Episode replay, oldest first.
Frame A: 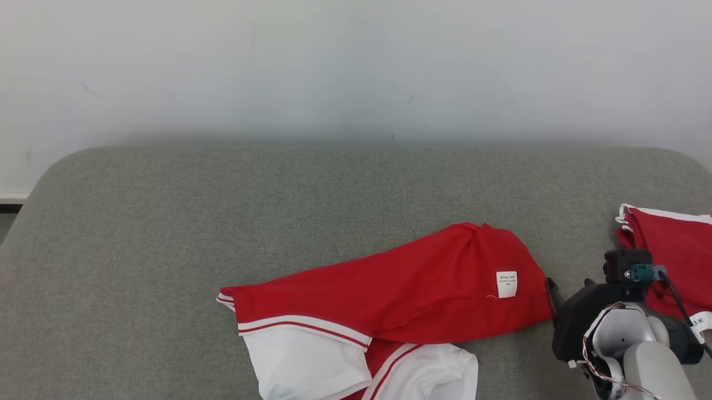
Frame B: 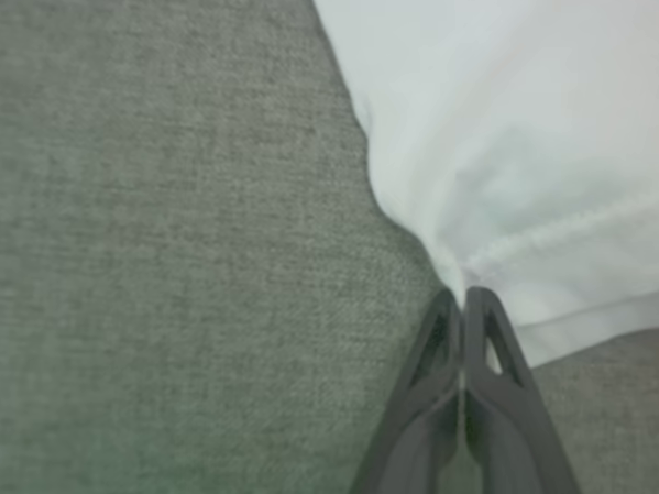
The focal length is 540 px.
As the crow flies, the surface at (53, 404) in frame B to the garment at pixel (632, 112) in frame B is 11 centimetres.
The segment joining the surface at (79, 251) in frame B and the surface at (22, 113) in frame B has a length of 3 centimetres.
